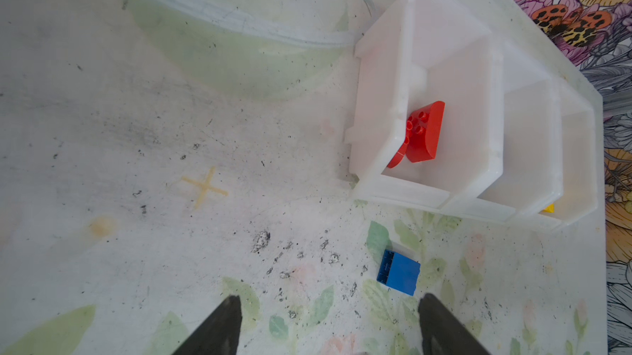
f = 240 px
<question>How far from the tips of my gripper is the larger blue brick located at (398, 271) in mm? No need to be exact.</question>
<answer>157</answer>
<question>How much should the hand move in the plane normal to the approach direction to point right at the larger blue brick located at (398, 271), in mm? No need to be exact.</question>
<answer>64 to the right / 96 down</answer>
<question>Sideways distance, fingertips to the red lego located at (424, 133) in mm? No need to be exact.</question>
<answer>93 to the right</answer>
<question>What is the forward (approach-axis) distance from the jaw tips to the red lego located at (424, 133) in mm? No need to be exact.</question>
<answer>174</answer>
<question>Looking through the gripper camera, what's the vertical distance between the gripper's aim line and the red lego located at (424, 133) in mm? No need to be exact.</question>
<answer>14 up</answer>
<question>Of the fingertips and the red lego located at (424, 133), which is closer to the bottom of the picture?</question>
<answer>the fingertips</answer>
